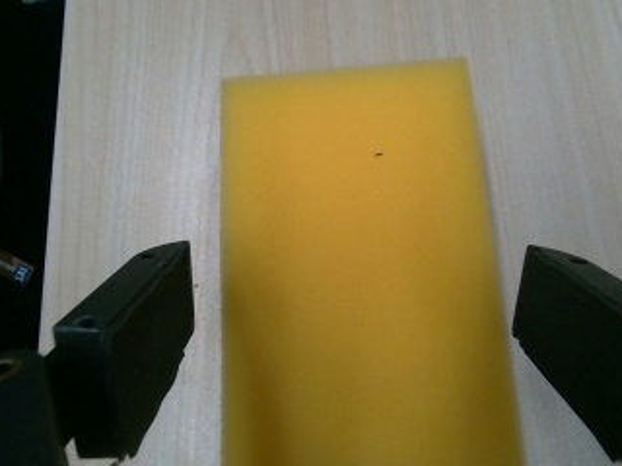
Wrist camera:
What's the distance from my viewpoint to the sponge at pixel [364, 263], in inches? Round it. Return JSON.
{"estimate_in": 3}
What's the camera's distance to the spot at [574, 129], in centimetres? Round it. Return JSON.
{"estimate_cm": 14}
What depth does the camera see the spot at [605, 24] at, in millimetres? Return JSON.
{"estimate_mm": 152}
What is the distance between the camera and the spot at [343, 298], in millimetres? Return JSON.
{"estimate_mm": 80}
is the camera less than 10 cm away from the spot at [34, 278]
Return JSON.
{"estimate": false}
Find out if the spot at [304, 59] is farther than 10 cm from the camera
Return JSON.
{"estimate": true}
